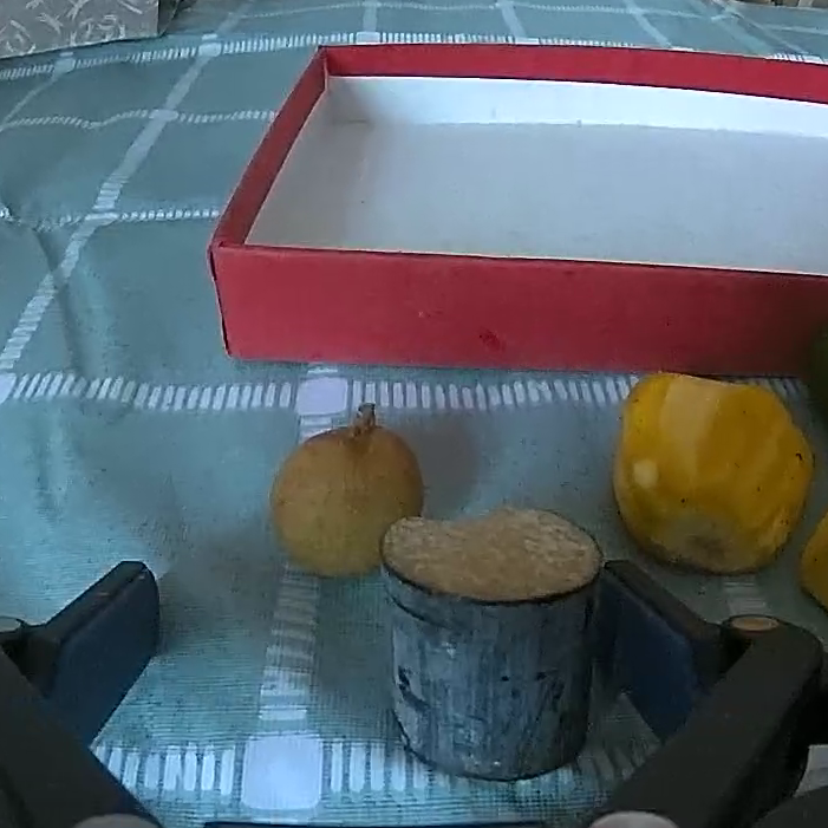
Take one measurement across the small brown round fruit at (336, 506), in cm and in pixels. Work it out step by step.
Physical span ≈ 3.2 cm
Edge pixels: (286, 554), (406, 442)
Apparent span = √((406 − 286)² + (554 − 442)²) = 164 px
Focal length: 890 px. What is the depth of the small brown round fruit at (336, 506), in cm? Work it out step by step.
Distance = focal length × physical span / apparent span = 890 × 3.2 / 164 = 17.4 cm
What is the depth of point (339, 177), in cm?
32.2
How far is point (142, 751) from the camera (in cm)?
13.8
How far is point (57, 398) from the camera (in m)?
0.220
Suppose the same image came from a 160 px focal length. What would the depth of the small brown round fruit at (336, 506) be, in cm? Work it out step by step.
Distance = focal length × physical span / apparent span = 160 × 3.2 / 164 = 3.1 cm
